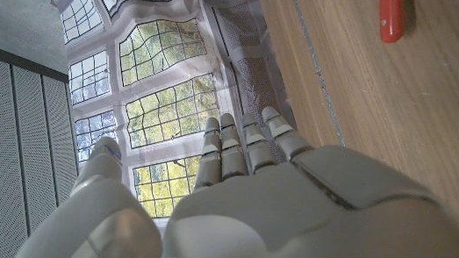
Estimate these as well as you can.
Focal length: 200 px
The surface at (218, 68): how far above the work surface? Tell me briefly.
The surface at (218, 68) is 18.3 centimeters above the work surface.
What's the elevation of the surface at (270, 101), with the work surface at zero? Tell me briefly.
Measured up from the work surface, the surface at (270, 101) is at 5.5 centimeters.
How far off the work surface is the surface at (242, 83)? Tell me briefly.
Relative to the work surface, the height of the surface at (242, 83) is 12.4 centimeters.
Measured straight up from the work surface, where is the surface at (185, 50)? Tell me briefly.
The surface at (185, 50) is 27.0 centimeters above the work surface.
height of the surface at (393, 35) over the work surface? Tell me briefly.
Measured up from the work surface, the surface at (393, 35) is at 1.6 centimeters.
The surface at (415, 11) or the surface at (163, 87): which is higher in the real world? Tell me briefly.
The one that's higher is the surface at (163, 87).
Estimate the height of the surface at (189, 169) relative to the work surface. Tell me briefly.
The surface at (189, 169) is 34.6 centimeters above the work surface.
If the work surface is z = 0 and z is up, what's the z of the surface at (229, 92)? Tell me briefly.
The surface at (229, 92) is 16.9 centimeters above the work surface.
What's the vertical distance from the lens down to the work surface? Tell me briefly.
The camera is 15.1 centimeters above the work surface.
